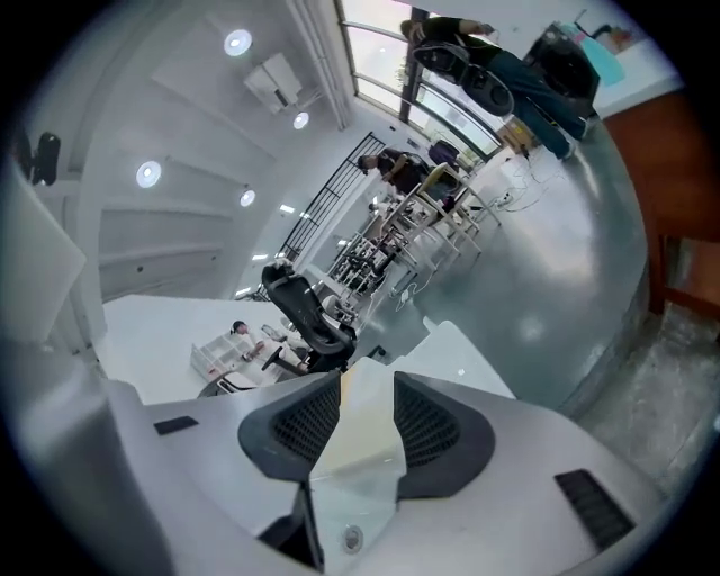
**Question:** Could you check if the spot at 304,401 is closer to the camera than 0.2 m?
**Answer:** Yes

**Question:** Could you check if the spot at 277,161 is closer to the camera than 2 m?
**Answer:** No

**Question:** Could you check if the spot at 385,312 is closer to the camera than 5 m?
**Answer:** Yes

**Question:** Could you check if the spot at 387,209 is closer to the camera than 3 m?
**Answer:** No

